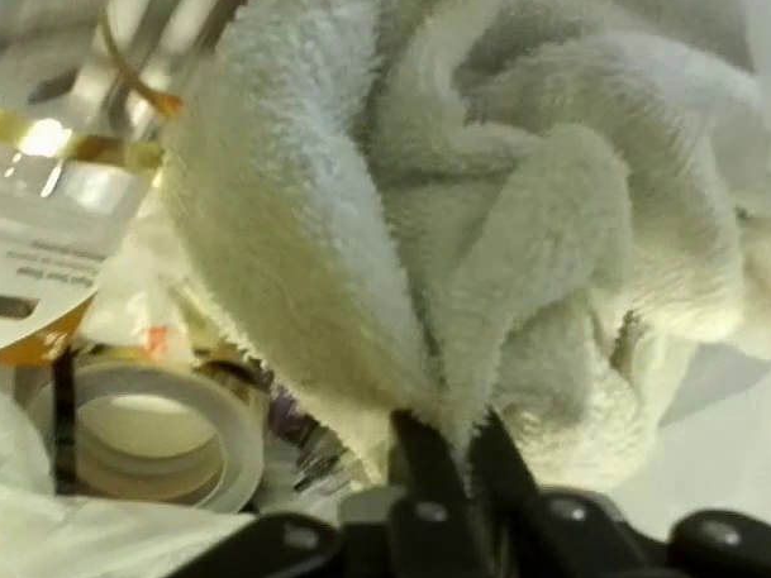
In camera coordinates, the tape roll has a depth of 30.2 cm.
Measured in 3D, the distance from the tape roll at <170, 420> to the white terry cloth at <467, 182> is 16.5 cm.
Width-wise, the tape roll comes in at 6.2 cm.
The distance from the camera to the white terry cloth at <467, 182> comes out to 16.2 cm.
